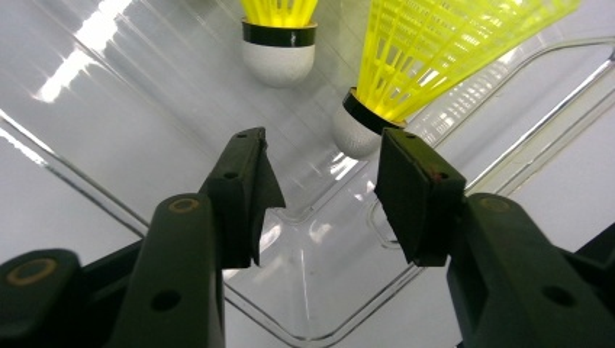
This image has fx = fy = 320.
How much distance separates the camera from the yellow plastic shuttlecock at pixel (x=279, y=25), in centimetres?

10

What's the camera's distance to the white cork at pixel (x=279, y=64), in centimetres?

11

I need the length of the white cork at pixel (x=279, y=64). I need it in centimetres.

2

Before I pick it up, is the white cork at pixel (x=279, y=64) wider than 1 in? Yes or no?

No.

